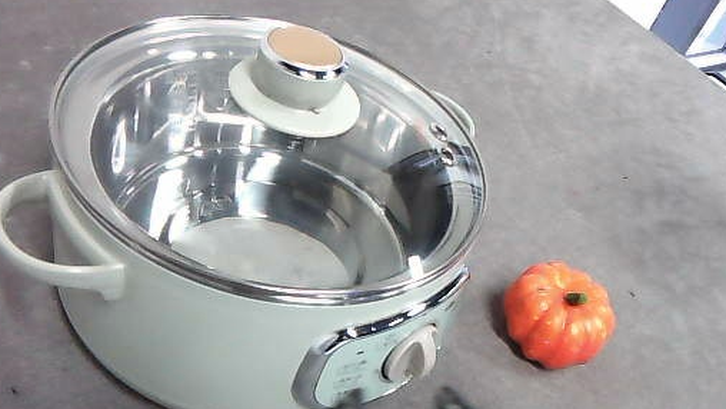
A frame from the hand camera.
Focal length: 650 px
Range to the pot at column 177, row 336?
0.317 m
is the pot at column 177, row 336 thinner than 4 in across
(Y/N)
N
